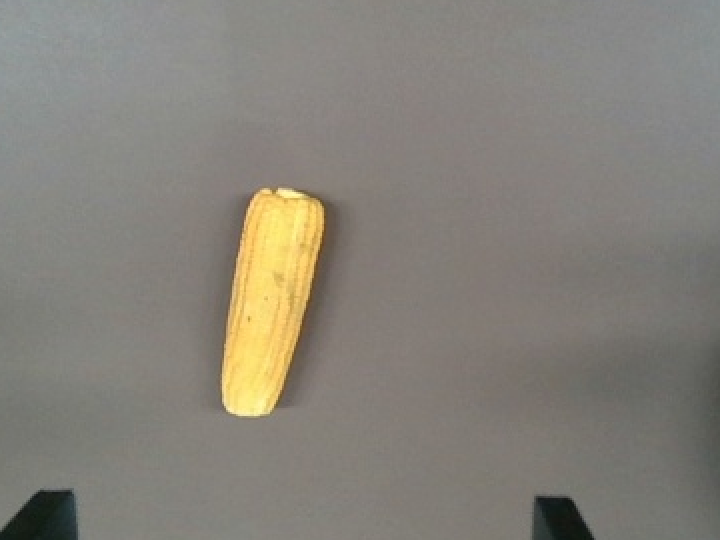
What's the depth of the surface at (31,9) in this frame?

About 19.9in

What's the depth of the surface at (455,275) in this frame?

About 21.2in

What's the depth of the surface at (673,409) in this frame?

About 21.9in

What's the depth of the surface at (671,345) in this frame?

About 21.5in

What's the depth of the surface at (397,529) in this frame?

About 22.9in

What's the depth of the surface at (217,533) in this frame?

About 23.1in

